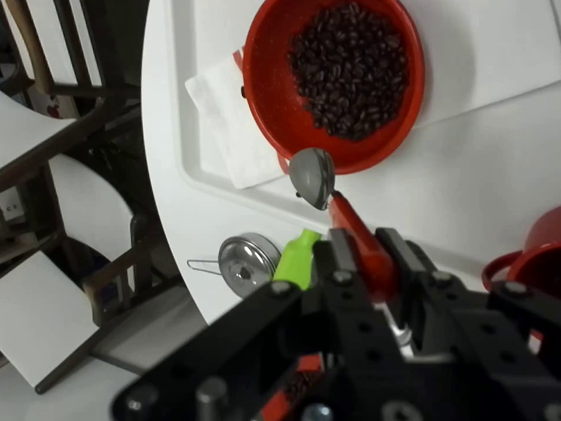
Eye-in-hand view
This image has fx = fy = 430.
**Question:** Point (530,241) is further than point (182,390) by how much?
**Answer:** Around 21.4 cm deeper.

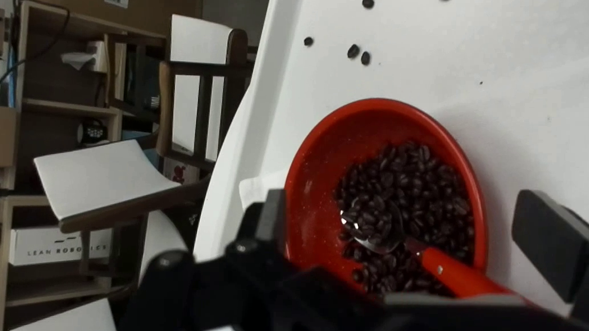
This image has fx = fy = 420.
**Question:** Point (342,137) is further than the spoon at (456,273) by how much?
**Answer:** Around 10.4 cm deeper.

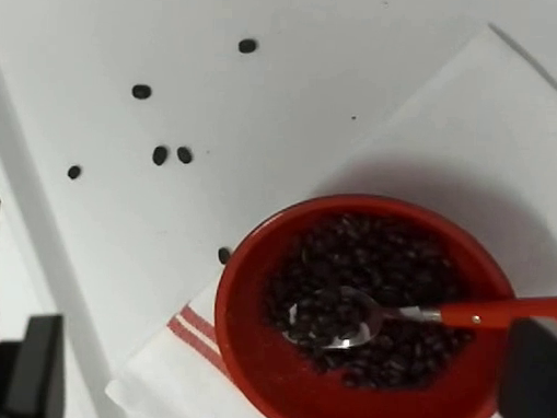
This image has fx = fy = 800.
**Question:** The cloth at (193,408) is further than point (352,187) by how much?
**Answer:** Around 7.4 cm deeper.

